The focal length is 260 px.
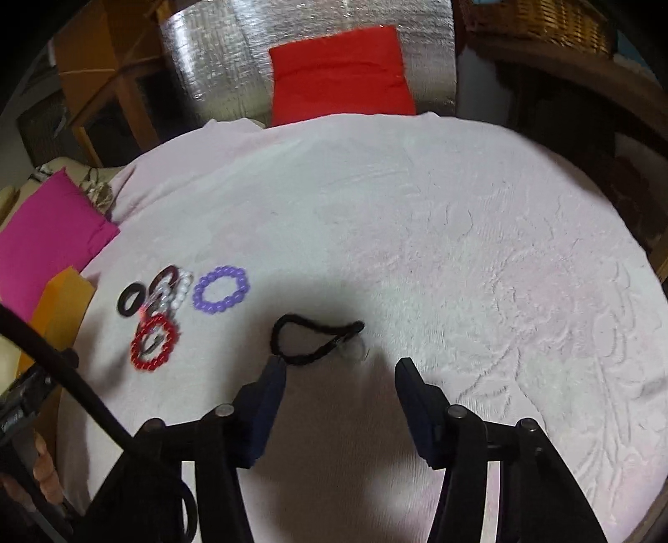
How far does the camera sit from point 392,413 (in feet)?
0.44

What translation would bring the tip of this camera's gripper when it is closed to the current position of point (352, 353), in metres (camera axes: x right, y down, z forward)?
(0.008, 0.001, 0.032)

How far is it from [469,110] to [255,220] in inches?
35.44

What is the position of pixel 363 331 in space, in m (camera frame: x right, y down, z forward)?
(0.017, 0.025, 0.169)

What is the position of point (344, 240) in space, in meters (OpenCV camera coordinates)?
(0.005, -0.048, 0.224)

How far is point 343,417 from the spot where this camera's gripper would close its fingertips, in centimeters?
3.6

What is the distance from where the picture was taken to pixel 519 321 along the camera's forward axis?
153 mm

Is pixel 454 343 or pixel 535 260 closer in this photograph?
pixel 454 343

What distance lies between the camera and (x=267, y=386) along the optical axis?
3.57 inches

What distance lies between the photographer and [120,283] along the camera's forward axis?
268 millimetres

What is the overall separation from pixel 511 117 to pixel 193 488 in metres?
1.22

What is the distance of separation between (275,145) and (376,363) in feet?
1.51

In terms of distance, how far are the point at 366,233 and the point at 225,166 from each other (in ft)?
1.23

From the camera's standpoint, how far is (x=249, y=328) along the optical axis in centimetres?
18.6

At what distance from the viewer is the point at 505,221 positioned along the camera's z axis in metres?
0.21

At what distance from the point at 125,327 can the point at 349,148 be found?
1.307ft

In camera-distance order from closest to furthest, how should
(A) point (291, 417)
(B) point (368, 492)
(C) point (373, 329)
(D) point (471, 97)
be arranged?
(B) point (368, 492)
(A) point (291, 417)
(C) point (373, 329)
(D) point (471, 97)

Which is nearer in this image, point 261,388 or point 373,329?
point 261,388

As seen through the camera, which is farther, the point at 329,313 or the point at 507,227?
the point at 507,227

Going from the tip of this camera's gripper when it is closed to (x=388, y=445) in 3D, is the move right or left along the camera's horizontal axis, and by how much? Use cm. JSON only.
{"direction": "right", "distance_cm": 2.7}

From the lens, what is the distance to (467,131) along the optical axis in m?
0.37

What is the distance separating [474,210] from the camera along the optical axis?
227mm

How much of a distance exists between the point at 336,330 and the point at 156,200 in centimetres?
53.7

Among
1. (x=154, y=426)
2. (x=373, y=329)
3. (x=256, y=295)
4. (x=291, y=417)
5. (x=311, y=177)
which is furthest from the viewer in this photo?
(x=311, y=177)

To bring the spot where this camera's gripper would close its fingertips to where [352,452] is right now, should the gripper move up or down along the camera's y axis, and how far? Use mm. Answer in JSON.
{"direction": "down", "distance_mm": 52}

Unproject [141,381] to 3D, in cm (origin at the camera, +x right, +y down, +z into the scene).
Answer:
(-17.9, 7.9, 17.2)

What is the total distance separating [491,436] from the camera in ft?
0.22
